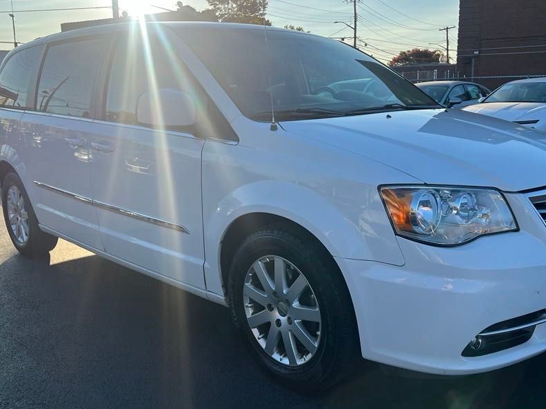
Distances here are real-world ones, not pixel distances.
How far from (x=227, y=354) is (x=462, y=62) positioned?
30809mm

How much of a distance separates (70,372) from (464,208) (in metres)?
2.28

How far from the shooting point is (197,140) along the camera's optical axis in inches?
117

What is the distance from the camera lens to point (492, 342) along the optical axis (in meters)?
2.20

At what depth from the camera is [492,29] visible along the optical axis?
29.2m

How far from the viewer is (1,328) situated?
12.0 feet

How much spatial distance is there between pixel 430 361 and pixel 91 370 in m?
1.88

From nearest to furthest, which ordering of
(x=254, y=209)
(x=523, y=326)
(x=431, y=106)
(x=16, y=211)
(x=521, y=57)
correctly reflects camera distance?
(x=523, y=326), (x=254, y=209), (x=431, y=106), (x=16, y=211), (x=521, y=57)

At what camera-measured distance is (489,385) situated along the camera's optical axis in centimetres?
269

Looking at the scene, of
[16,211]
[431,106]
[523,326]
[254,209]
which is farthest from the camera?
[16,211]

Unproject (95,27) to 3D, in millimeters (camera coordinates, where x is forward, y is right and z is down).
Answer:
(4047, -1324, -1327)

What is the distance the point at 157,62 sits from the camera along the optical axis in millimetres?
3372

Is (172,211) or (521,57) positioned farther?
(521,57)

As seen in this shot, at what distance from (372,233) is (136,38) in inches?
88.7

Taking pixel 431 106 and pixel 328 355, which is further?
pixel 431 106

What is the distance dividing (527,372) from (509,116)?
290 inches

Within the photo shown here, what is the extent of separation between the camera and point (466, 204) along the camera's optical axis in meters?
2.20

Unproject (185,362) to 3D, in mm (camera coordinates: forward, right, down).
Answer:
(3110, -494, 900)

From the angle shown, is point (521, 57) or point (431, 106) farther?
point (521, 57)

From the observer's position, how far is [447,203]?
86.3 inches

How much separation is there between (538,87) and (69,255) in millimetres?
9129

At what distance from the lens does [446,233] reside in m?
2.16

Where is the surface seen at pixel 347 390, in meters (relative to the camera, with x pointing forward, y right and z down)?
(2.72, 0.38, 0.94)
